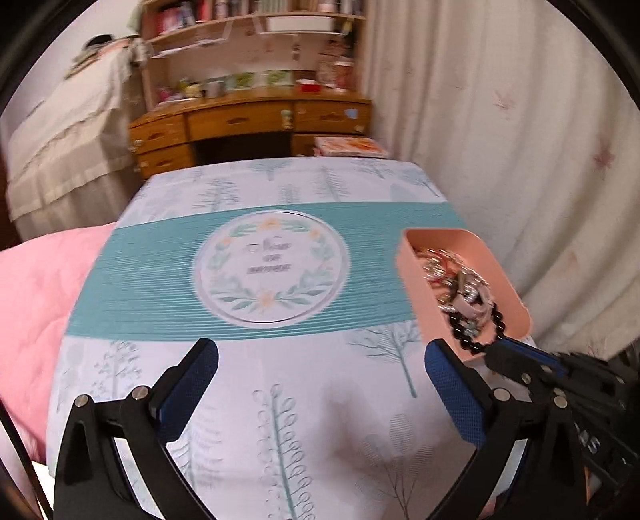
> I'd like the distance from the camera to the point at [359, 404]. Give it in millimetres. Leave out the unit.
196
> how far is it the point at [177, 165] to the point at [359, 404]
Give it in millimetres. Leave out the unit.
1261
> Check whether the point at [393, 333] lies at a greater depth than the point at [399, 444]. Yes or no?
Yes
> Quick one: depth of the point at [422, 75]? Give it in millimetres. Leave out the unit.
520
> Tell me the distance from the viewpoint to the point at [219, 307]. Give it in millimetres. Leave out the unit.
257
